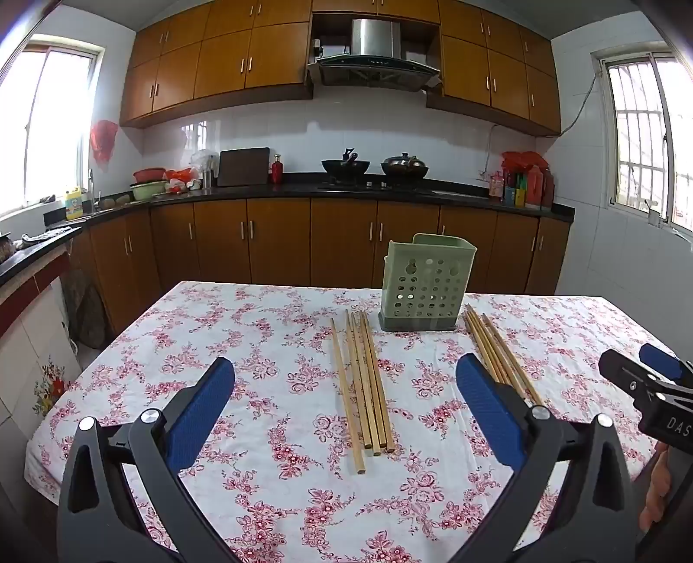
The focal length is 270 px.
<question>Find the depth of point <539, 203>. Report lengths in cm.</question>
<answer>162.4 cm</answer>
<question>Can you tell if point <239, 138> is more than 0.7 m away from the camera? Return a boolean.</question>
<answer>True</answer>
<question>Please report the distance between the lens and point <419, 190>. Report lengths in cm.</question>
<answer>167.0 cm</answer>
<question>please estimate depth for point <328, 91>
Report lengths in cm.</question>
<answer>167.7 cm</answer>
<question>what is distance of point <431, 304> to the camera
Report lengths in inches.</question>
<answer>15.8 in</answer>
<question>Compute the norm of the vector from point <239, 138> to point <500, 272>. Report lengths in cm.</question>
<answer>221.5 cm</answer>
